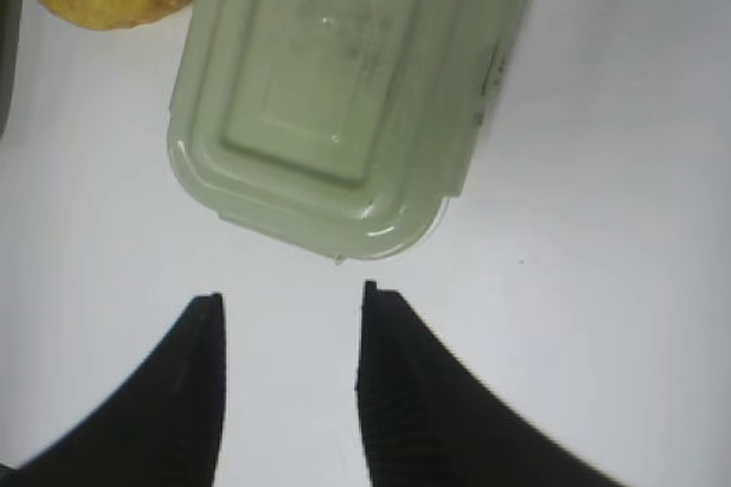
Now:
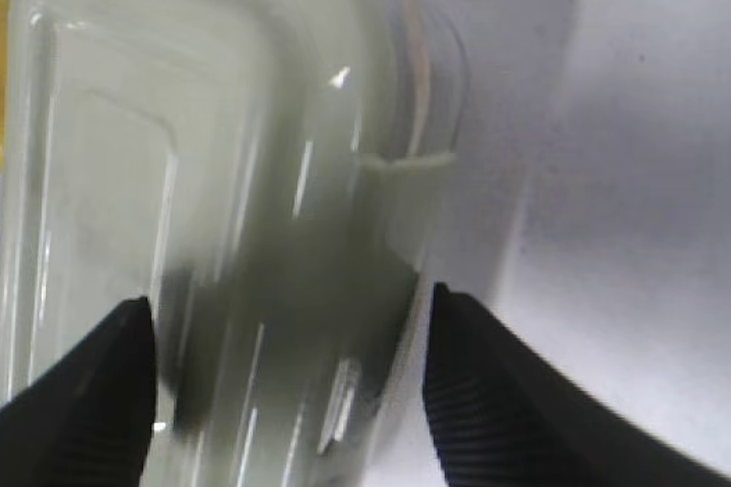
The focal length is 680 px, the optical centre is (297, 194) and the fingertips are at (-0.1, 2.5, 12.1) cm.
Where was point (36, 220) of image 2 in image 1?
[257, 1]
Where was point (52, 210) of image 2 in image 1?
out of view
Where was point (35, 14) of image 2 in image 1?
out of view
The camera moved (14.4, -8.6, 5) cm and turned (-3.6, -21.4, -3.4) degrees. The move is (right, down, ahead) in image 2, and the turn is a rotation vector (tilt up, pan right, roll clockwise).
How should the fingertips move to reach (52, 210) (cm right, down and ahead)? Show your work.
In image 1: out of view, so can't triangulate
Estimated depth: about 14.7 cm
Right of the camera = (x - centre x) * depth / focal length = (52 - 297) * 14.7 / 680 = -5.3 cm
Down from the camera = (y - centre y) * depth / focal length = (210 - 194) * 14.7 / 680 = 0.3 cm
Offset = (right, down, depth) - fingertips = (-5.3, 0.3, 14.7) - (-0.1, 2.5, 12.1) = (-5.2, -2.2, 2.6) cm
Between the fingers? no
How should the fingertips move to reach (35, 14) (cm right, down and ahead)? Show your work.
In image 1: out of view, so can't triangulate
Estimated depth: about 13.8 cm
Right of the camera = (x - centre x) * depth / focal length = (35 - 297) * 13.8 / 680 = -5.3 cm
Down from the camera = (y - centre y) * depth / focal length = (14 - 194) * 13.8 / 680 = -3.7 cm
Offset = (right, down, depth) - fingertips = (-5.3, -3.7, 13.8) - (-0.1, 2.5, 12.1) = (-5.2, -6.2, 1.7) cm
Between the fingers? no
